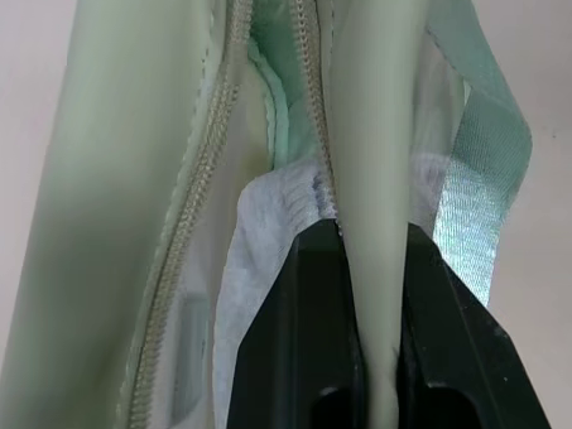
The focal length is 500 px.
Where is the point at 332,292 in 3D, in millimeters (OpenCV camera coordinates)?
(6, 10, 65)

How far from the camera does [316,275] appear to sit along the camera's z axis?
0.067 metres

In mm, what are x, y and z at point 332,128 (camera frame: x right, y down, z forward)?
(7, -13, 76)

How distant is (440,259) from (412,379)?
0.71 inches

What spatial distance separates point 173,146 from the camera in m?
0.083

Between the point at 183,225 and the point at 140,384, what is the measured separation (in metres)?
0.025

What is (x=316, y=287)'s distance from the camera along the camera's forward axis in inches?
2.60

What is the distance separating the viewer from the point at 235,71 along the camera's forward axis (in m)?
0.084

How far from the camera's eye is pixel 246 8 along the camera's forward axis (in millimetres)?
86

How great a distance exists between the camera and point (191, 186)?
8.2cm

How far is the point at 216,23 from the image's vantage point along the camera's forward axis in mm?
85

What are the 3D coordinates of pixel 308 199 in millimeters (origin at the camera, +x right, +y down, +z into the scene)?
(5, -3, 98)

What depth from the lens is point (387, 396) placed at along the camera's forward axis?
0.203 feet

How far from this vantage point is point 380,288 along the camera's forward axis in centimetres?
6.6
